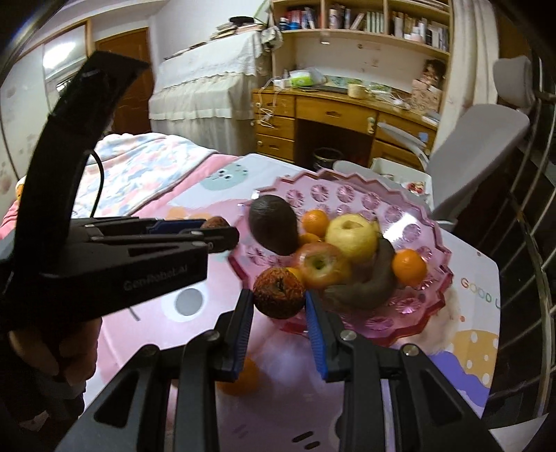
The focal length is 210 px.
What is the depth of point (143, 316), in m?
0.232
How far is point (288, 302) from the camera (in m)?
0.113
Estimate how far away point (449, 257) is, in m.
0.197
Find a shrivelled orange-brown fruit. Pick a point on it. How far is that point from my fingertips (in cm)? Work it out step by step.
Where the fingertips would meet: pixel (280, 298), depth ~ 12.9 cm
Shrivelled orange-brown fruit: pixel (279, 293), depth ~ 11.3 cm
Ahead = object depth - fingertip depth = 11.3 - 12.9 = -1.6 cm
Right of the fingertips ~ -0.1 cm
Down from the fingertips ~ -0.7 cm
Distance = sqrt(ahead**2 + right**2 + down**2) = sqrt((-1.6)**2 + (-0.1)**2 + (-0.7)**2) = 1.7 cm
